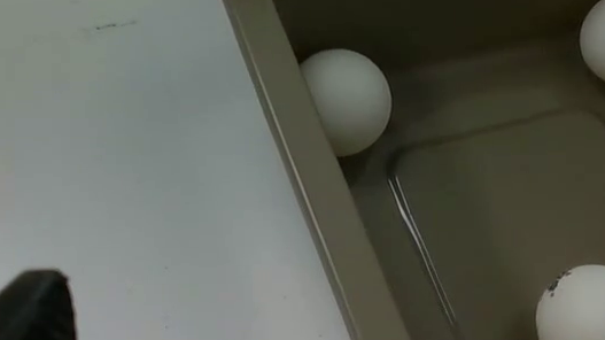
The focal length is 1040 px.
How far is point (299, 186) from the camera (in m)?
0.285
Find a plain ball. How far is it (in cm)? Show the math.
Location: (349, 86)
Edges: (334, 50), (371, 145)
Apparent size = √((371 − 334)² + (145 − 50)²) = 102 px
Physical size ≈ 3.8 cm
Depth = focal length × physical size ÷ apparent size = 1040 × 3.8 ÷ 102 = 38.7 cm
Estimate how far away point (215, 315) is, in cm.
35.6
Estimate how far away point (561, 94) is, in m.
0.444
